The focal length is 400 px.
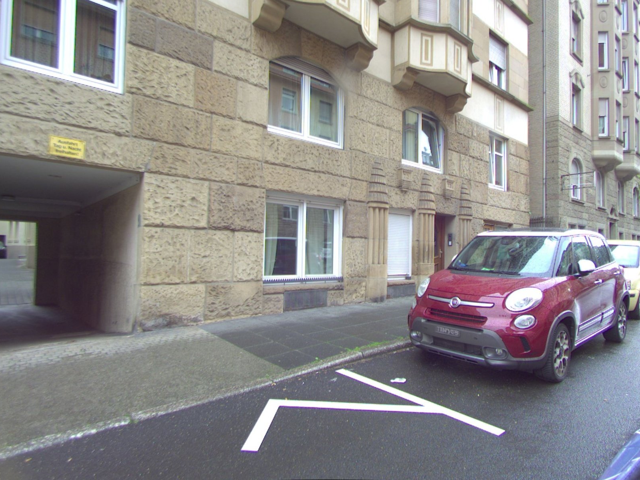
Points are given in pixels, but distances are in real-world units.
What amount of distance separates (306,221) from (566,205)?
13.3 metres

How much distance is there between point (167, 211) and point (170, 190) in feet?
1.07

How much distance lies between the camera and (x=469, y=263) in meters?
5.74

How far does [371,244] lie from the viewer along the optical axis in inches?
348

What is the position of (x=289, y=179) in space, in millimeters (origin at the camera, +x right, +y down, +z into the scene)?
(-584, -1104, 7541)

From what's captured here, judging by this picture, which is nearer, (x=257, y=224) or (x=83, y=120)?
(x=83, y=120)

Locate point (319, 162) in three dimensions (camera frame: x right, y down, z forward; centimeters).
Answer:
(0, -151, 799)

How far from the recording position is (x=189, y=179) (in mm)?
6316

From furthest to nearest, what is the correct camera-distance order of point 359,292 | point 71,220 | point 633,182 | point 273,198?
point 633,182 > point 71,220 > point 359,292 > point 273,198

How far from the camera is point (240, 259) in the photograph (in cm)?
692

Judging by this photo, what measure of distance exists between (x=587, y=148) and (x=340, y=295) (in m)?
16.6

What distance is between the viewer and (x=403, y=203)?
969 centimetres

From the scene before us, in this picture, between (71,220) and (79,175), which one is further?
(71,220)

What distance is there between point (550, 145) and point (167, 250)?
54.2 feet

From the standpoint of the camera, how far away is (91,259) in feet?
28.9

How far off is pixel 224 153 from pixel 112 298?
3.20 meters

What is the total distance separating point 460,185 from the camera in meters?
11.4

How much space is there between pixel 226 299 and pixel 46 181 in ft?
12.8

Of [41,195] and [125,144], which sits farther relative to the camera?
[41,195]

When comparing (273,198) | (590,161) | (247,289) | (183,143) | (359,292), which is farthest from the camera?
(590,161)

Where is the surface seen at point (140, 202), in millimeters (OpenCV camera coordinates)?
(-2720, -543, 6078)

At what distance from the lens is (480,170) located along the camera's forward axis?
12085 mm

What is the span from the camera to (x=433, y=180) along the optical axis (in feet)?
34.4
